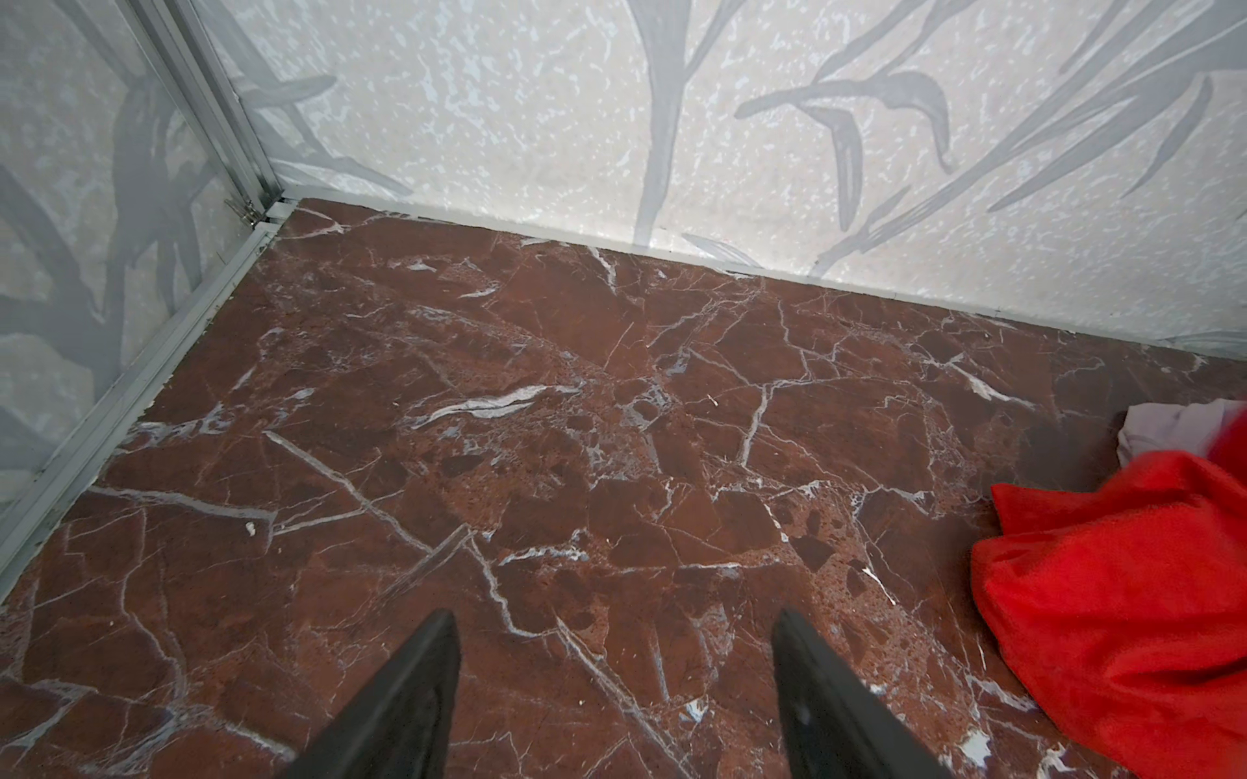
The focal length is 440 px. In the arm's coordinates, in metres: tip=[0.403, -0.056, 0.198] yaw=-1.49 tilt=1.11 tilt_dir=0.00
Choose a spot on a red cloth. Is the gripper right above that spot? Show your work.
Red cloth: pixel (1110, 580)
Going straight down, the gripper lands at: (560, 700)
Error right in the picture ≈ 0.323 m
Error up in the picture ≈ 0.054 m
Picture right, in the arm's axes = (cos(yaw), sin(yaw)) = (cos(-1.49), sin(-1.49)) = (0.081, -0.997)
Picture up, in the arm's axes = (-sin(yaw), cos(yaw)) = (0.997, 0.081)
Move = error right × picture right + error up × picture up = 0.323 × (0.081, -0.997) + 0.054 × (0.997, 0.081) = (0.080, -0.318) m
New position = tip + move = (0.403, -0.056) + (0.080, -0.318) = (0.483, -0.374) m
Distance to move = √(0.080² + (-0.318)²) = 0.328 m
Lined up (within 0.02 m)? 0.328 ≥ 0.02, so no
